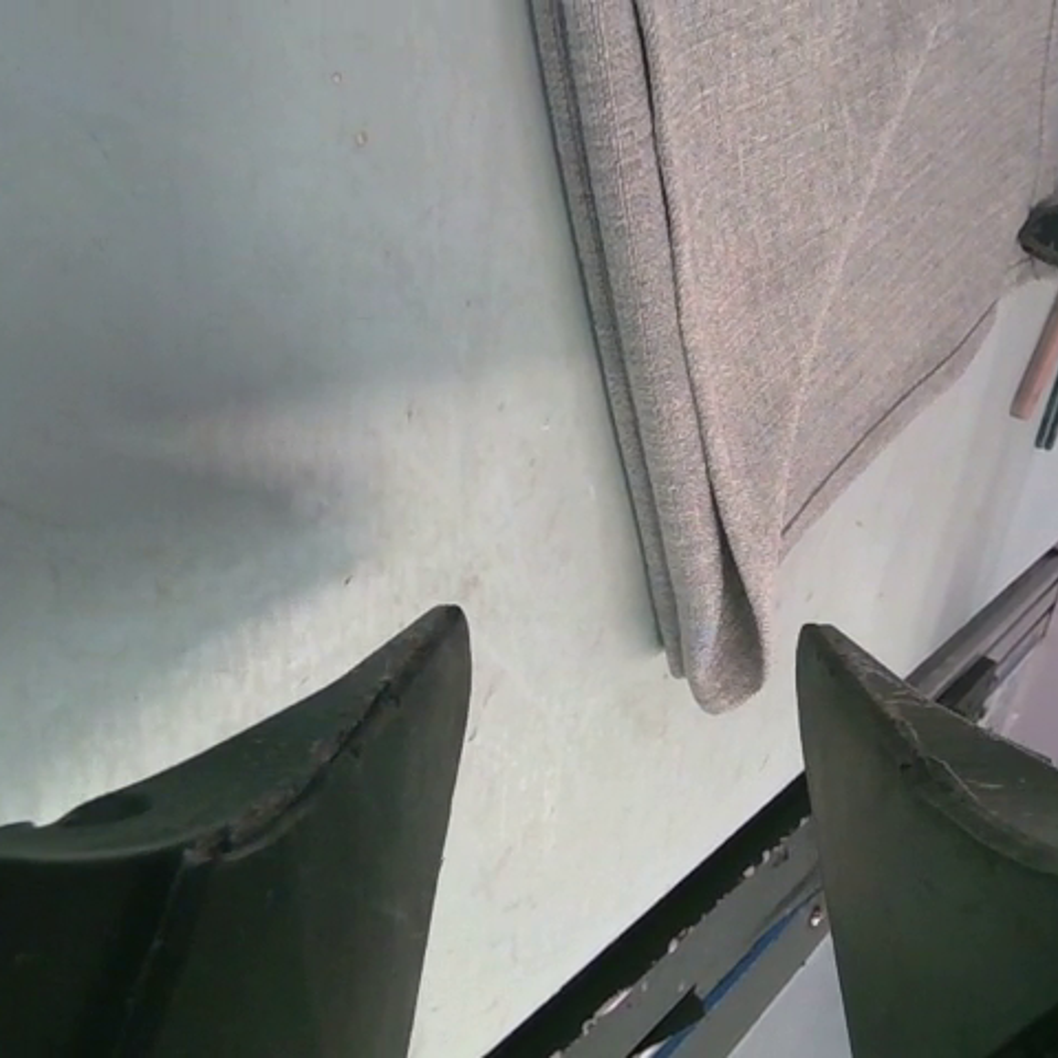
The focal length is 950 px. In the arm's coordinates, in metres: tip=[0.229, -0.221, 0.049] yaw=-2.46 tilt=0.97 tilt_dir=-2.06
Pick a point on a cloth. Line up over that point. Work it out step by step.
Cloth: pixel (803, 137)
Where the gripper would land: (443, 557)
Gap right in the picture ≈ 0.116 m
Gap up in the picture ≈ 0.057 m
Picture right, in the arm's axes = (cos(yaw), sin(yaw)) = (cos(-2.46), sin(-2.46)) = (-0.777, -0.630)
Picture up, in the arm's axes = (-sin(yaw), cos(yaw)) = (0.630, -0.777)
Move = gap right * picture right + gap up * picture up = 0.116 * (-0.777, -0.630) + 0.057 * (0.630, -0.777) = (-0.054, -0.117) m
Target = tip + move = (0.229, -0.221) + (-0.054, -0.117) = (0.175, -0.338) m
Distance to move = sqrt((-0.054)^2 + (-0.117)^2) = 0.129 m
Lined up before the move (within 0.02 m)? 0.129 >= 0.02, so no
